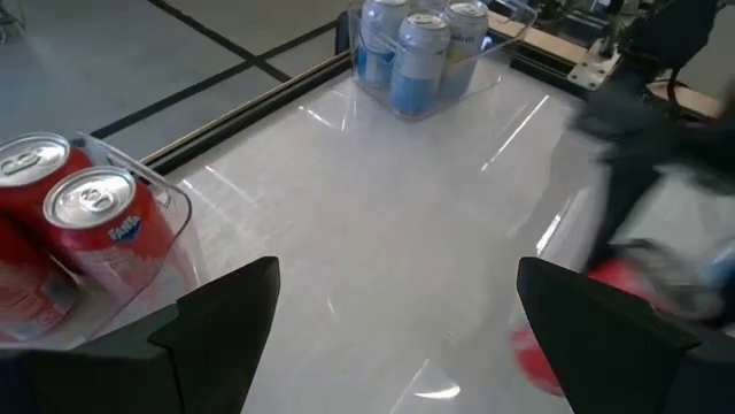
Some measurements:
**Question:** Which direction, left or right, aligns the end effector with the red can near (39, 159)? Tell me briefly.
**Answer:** Measured against the claw, the red can near (39, 159) lies left.

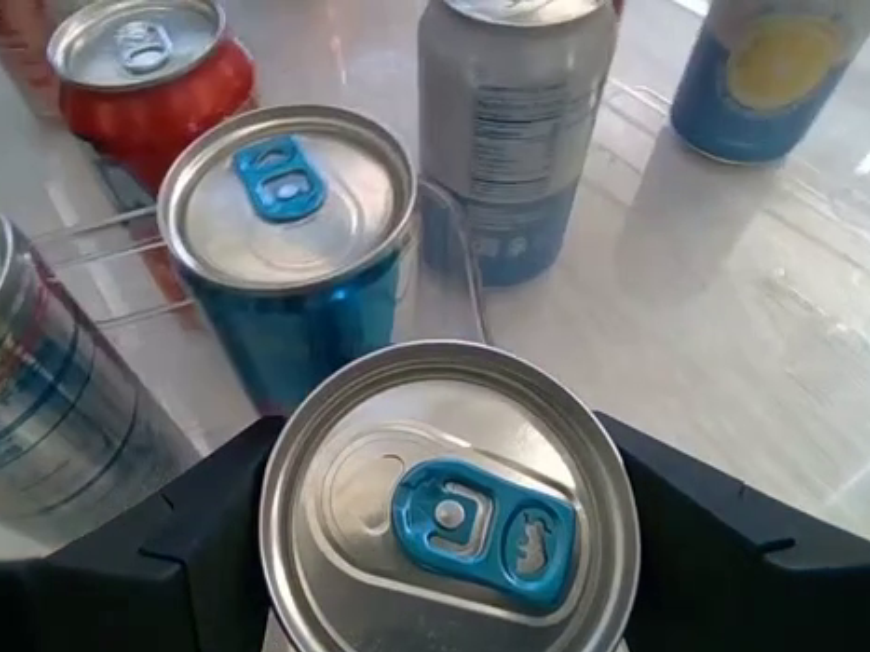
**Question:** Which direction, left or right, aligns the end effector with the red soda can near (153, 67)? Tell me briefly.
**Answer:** Measured against the claw, the red soda can near (153, 67) lies left.

